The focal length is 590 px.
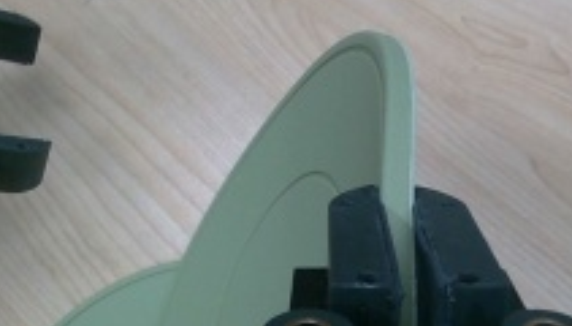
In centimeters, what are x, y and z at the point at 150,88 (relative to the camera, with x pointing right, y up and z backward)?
(-6.9, 3.8, -31.7)

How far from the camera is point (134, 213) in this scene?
276mm

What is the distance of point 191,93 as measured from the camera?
1.013ft

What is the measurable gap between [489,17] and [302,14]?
0.098 m

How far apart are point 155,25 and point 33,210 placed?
12.2 centimetres

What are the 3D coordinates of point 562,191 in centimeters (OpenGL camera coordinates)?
(11.3, -1.1, -23.0)

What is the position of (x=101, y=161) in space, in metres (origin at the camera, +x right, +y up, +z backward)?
(-0.089, 0.000, -0.298)

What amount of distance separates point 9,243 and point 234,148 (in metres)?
0.113

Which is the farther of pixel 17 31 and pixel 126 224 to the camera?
pixel 17 31

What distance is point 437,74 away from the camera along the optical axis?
278 millimetres

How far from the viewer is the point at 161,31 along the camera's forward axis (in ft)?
1.117

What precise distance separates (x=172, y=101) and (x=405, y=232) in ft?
0.742

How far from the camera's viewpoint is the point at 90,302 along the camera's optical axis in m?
0.244

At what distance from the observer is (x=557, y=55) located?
0.268 m

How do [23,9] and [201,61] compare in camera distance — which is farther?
[23,9]

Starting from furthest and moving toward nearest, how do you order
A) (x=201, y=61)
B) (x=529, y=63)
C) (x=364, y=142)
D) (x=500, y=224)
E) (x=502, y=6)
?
(x=201, y=61)
(x=502, y=6)
(x=529, y=63)
(x=500, y=224)
(x=364, y=142)

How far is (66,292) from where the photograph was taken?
26.1 cm

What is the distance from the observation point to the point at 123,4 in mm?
361

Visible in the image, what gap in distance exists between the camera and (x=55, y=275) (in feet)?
0.877

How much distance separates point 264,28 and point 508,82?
131 mm

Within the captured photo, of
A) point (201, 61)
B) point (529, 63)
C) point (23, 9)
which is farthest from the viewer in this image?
point (23, 9)

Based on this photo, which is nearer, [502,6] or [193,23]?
[502,6]

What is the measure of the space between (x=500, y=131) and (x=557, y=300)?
79mm
